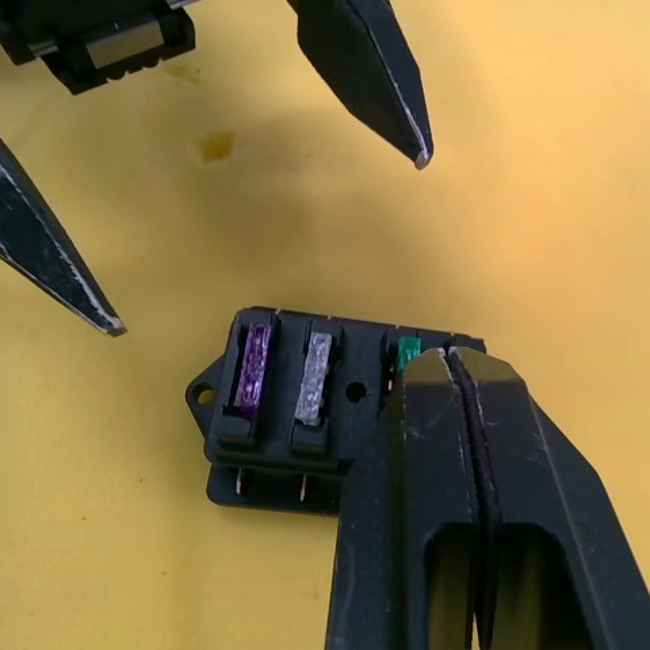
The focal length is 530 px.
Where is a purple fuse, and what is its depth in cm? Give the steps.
Position in the image: (249, 382)
Edges: (244, 412), (261, 324)
Size in the image = sqrt((261 - 244)^2 + (412 - 324)^2) = 90 px
Actual size ≈ 2.2 cm
Depth = focal length * actual size / size in the image = 530 * 2.2 / 90 = 13.0 cm
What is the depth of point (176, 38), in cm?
14.0
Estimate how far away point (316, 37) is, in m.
0.130
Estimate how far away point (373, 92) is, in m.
0.124
